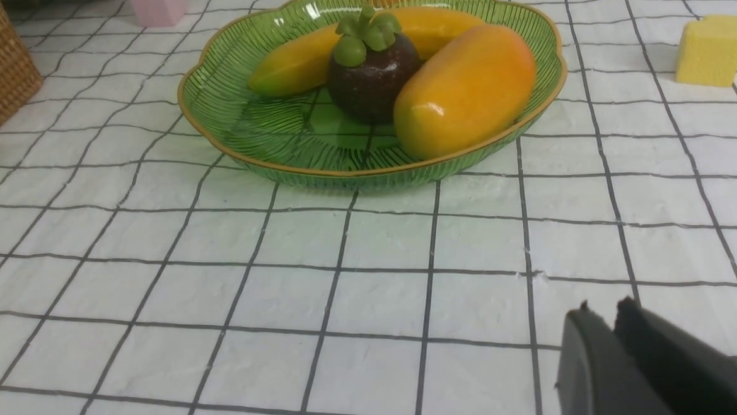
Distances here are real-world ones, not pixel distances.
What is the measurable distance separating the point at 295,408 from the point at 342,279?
0.071 meters

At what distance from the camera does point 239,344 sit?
269 millimetres

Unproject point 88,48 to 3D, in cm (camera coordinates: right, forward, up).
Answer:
(-25.5, 53.3, 14.5)

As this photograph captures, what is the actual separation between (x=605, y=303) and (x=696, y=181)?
109 mm

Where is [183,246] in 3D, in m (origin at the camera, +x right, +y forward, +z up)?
(-0.103, 0.321, -0.022)

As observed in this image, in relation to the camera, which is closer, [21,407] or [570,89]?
[21,407]

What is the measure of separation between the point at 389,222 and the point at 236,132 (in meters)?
0.140

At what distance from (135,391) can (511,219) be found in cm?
20.3

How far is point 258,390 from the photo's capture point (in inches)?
9.82

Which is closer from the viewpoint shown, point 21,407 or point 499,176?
point 21,407

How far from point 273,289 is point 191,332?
43 millimetres

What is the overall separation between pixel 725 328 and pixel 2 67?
50.0cm

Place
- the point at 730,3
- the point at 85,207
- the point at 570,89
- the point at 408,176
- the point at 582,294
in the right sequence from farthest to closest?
the point at 730,3 > the point at 570,89 > the point at 85,207 > the point at 408,176 > the point at 582,294

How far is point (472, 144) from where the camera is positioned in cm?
31.4

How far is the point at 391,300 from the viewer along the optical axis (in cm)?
27.7

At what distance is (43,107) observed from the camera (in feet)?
1.496

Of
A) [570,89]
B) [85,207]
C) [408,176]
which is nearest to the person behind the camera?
[408,176]

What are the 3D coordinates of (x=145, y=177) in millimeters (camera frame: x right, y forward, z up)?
(-143, 372, 19)

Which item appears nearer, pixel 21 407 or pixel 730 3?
pixel 21 407

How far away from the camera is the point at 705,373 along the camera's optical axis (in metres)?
0.084

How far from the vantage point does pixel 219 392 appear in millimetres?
251

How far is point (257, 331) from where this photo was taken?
0.896ft

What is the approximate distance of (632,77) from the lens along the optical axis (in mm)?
402
